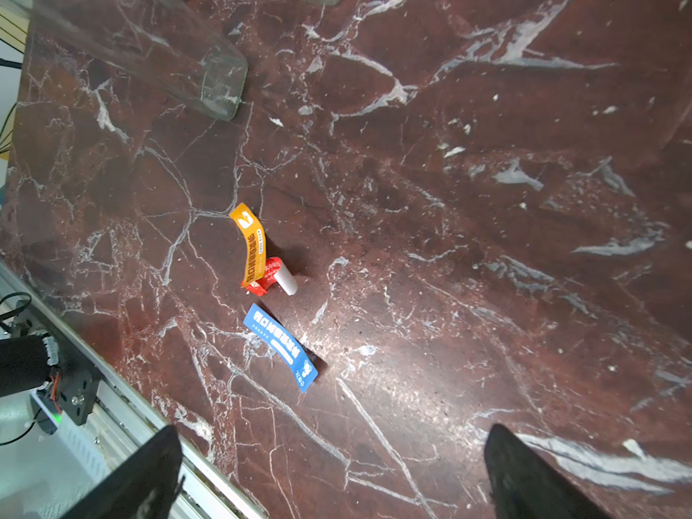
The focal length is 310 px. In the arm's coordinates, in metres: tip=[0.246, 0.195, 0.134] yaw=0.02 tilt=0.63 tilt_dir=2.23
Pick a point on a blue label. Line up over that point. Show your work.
Blue label: at (280, 347)
Spot straight below the gripper: (406, 351)
Gap right in the image ~ -0.103 m
Gap up in the image ~ -0.007 m
Image right, in the arm's axes = (cos(yaw), sin(yaw)) = (cos(0.02), sin(0.02)) = (1.000, 0.020)
Image up, in the arm's axes = (-sin(yaw), cos(yaw)) = (-0.020, 1.000)
Move = gap right * image right + gap up * image up = -0.103 * (1.000, 0.020) + (-0.007) * (-0.020, 1.000) = (-0.103, -0.009) m
New position = tip + move = (0.246, 0.195) + (-0.103, -0.009) = (0.143, 0.186) m
Length of the move = sqrt((-0.103)**2 + (-0.009)**2) = 0.103 m
Lined up already (within 0.02 m)? 0.103 >= 0.02, so no
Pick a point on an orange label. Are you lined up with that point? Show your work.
Orange label: at (253, 247)
Spot straight below the gripper: (406, 351)
Gap right in the image ~ -0.127 m
Gap up in the image ~ 0.071 m
Image right, in the arm's axes = (cos(yaw), sin(yaw)) = (cos(0.02), sin(0.02)) = (1.000, 0.020)
Image up, in the arm's axes = (-sin(yaw), cos(yaw)) = (-0.020, 1.000)
Move = gap right * image right + gap up * image up = -0.127 * (1.000, 0.020) + 0.071 * (-0.020, 1.000) = (-0.128, 0.068) m
New position = tip + move = (0.246, 0.195) + (-0.128, 0.068) = (0.118, 0.263) m
Length of the move = sqrt((-0.128)**2 + 0.068**2) = 0.145 m
Lined up (within 0.02 m)? 0.145 >= 0.02, so no
